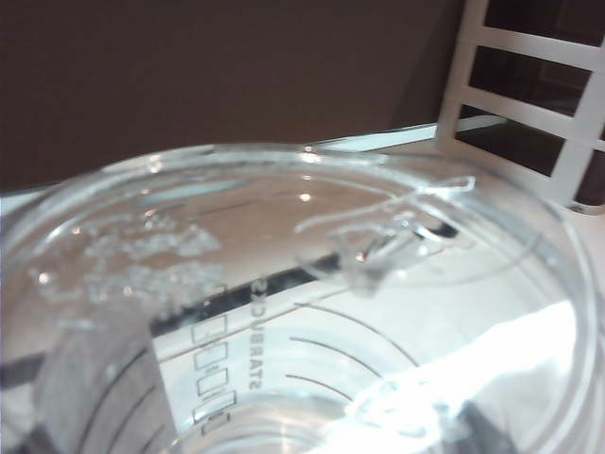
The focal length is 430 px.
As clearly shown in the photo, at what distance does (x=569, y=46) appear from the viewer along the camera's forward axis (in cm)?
31.0

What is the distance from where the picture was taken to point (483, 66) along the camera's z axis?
36.9 centimetres

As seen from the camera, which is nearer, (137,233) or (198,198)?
(137,233)

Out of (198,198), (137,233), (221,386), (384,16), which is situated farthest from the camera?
(384,16)

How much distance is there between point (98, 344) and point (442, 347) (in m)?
0.17

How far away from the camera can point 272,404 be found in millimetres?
183

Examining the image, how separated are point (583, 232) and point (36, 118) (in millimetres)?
362

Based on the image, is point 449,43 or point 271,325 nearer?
point 271,325

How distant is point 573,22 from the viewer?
306 millimetres

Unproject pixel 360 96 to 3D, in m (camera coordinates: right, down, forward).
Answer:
(0.042, -0.110, 0.359)

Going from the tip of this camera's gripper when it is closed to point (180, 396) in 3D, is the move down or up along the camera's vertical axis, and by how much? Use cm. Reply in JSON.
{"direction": "down", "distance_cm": 3.3}

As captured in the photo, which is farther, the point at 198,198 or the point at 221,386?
the point at 198,198

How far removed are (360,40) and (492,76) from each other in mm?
121

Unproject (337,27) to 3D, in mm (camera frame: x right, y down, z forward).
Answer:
(19, -146, 314)

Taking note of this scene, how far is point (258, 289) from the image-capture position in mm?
242

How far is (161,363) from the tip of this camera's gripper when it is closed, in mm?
116

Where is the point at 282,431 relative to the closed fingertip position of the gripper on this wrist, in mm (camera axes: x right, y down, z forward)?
(-2, 43, 77)

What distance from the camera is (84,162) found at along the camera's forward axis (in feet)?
0.88

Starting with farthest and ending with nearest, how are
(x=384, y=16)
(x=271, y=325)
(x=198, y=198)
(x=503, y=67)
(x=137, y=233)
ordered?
(x=503, y=67) > (x=384, y=16) > (x=198, y=198) > (x=137, y=233) > (x=271, y=325)

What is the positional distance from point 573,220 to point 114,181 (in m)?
0.33

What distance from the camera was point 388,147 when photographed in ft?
1.36

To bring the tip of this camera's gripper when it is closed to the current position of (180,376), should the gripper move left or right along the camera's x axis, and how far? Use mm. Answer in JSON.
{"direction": "left", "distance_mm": 48}

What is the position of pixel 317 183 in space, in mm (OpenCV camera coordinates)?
(5, -36, 350)

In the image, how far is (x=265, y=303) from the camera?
0.766 feet

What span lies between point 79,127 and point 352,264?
183mm

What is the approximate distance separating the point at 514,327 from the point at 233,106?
226mm

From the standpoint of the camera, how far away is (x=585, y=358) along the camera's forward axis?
0.22m
